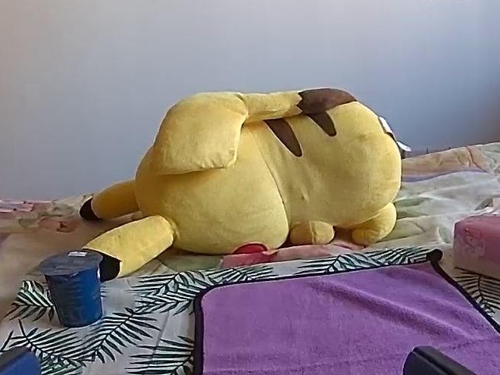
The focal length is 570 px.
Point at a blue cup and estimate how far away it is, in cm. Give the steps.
Pixel: (75, 292)
Edges: (68, 251), (92, 323)
Apparent span = √((92 − 68)² + (323 − 251)²) = 76 px
Physical span ≈ 7.9 cm
Depth = focal length × physical span ÷ apparent span = 570 × 7.9 ÷ 76 = 59.2 cm
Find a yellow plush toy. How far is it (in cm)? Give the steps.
Pixel: (274, 174)
Edges: (135, 175), (400, 168)
Apparent span = √((400 − 135)² + (175 − 168)²) = 265 px
Physical span ≈ 36.9 cm
Depth = focal length × physical span ÷ apparent span = 570 × 36.9 ÷ 265 = 79.4 cm
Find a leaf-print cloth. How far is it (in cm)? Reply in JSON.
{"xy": [115, 341], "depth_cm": 53.0}
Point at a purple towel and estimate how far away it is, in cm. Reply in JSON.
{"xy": [342, 341], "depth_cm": 48.8}
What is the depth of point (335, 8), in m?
1.638
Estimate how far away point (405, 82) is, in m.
1.710
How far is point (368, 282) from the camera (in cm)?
59.2
